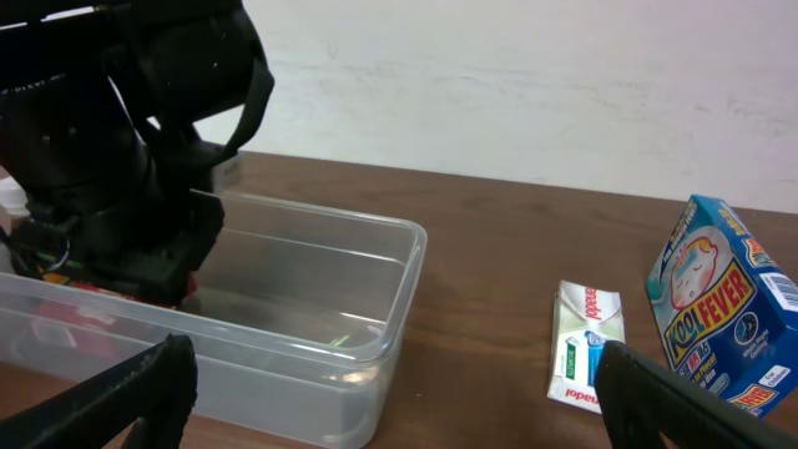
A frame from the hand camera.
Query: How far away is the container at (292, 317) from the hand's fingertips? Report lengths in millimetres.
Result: ~267 millimetres
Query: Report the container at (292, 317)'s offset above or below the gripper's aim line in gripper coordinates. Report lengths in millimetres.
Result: down: 144 millimetres
